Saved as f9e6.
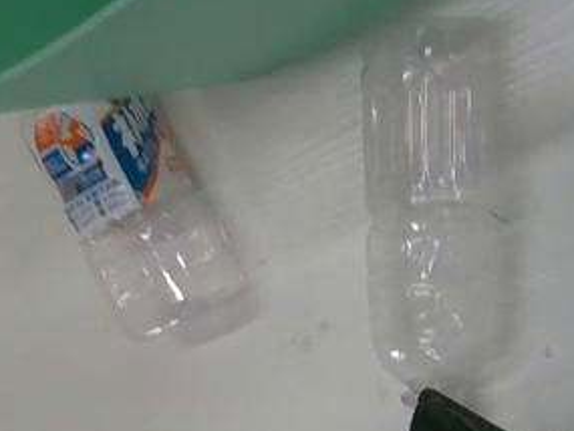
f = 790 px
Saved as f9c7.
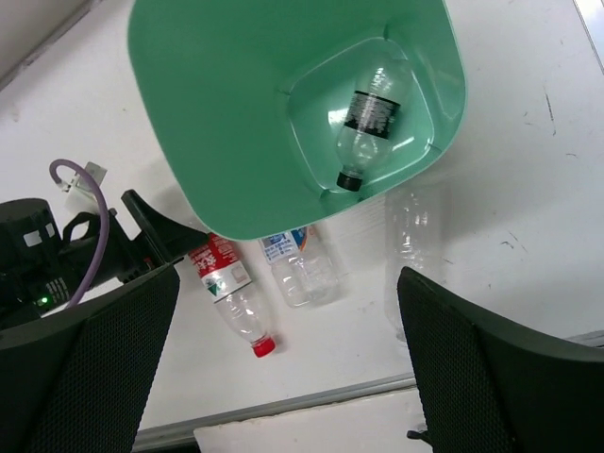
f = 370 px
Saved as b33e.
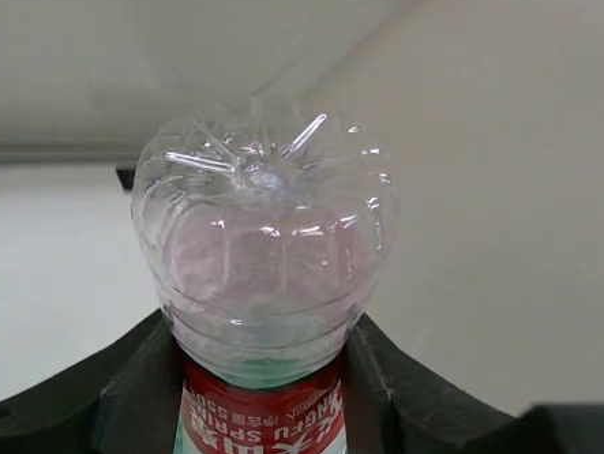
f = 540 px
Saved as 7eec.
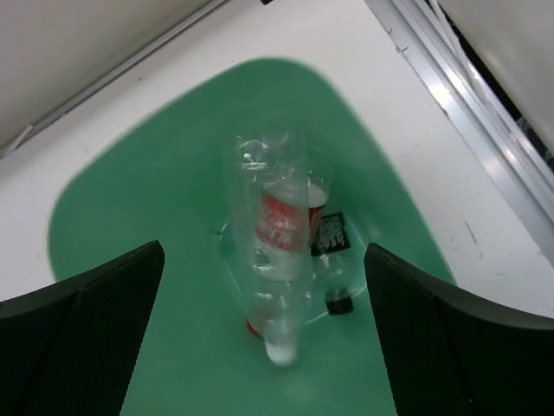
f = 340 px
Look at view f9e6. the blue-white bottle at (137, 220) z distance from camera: 0.428 m
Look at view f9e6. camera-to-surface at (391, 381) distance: 0.456 m
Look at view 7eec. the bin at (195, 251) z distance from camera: 0.387 m
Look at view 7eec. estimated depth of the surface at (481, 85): 0.422 m
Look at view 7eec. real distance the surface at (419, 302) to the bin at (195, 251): 0.323 m
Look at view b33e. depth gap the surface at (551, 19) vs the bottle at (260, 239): 0.411 m
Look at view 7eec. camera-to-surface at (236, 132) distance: 0.256 m
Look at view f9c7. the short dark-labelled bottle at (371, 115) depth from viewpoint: 0.427 m
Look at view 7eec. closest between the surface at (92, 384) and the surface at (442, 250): The surface at (92, 384)
